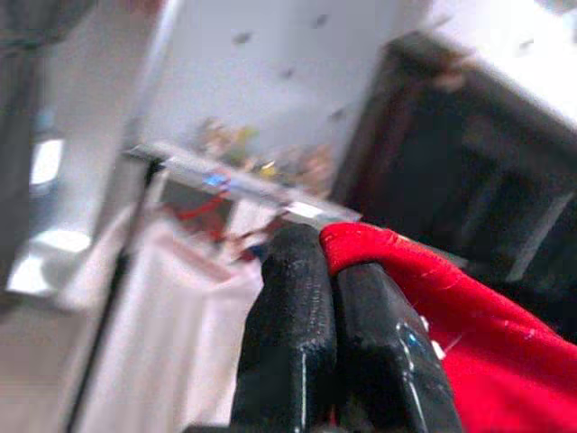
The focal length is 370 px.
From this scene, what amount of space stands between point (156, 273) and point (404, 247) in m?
0.61

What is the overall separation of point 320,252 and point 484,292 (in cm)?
4.3

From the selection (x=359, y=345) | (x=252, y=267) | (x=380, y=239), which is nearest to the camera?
(x=359, y=345)

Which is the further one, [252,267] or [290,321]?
[252,267]

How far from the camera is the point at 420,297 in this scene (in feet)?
0.27

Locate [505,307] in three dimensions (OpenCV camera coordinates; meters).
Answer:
(0.052, 0.022, 0.088)

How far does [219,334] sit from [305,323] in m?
0.56

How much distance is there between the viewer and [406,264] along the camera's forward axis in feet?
0.26

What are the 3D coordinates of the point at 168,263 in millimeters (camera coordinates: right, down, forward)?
(-209, 81, 620)

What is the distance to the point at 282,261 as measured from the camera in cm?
7.1

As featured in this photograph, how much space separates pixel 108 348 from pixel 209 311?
0.21 m

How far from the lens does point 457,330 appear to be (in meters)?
0.09

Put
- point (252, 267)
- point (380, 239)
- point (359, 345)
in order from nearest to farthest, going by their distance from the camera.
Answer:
point (359, 345)
point (380, 239)
point (252, 267)

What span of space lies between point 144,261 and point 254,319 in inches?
24.39

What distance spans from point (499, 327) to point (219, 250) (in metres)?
0.55

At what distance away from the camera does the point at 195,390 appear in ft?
1.88

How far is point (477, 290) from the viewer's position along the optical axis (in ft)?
0.28

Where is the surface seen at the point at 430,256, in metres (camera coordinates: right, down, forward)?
(0.031, 0.009, 0.082)

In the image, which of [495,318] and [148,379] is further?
[148,379]

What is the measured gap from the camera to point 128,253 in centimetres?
58.5

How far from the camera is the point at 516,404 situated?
0.09 m

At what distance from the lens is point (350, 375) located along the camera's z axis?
6.0cm

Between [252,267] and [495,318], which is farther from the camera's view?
[252,267]
